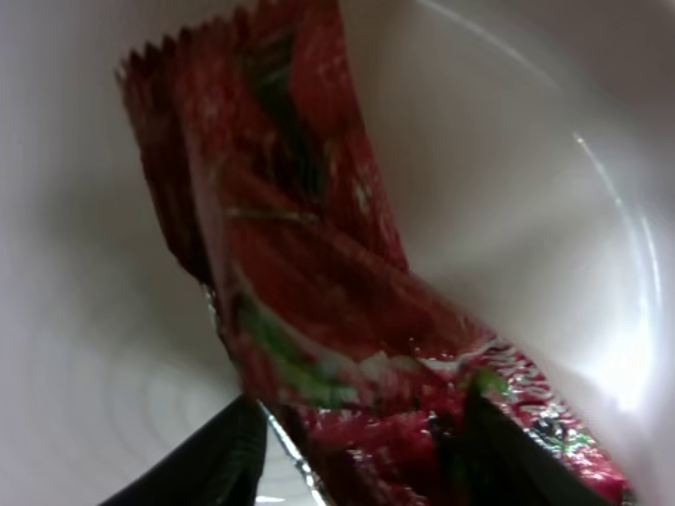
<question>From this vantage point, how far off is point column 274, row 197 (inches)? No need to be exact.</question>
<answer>I'd say 3 in.</answer>
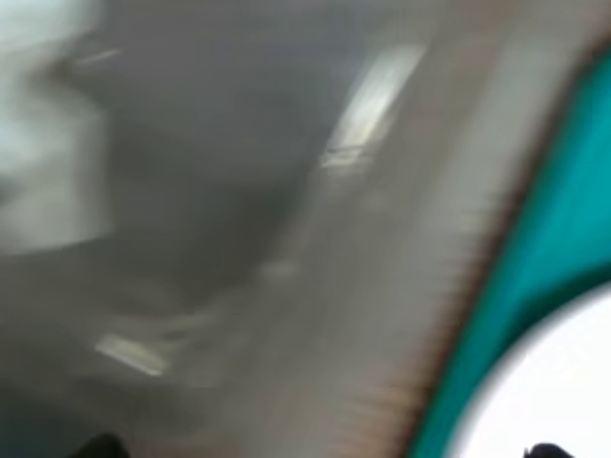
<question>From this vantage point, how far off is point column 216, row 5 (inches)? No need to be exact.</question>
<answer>I'd say 9 in.</answer>
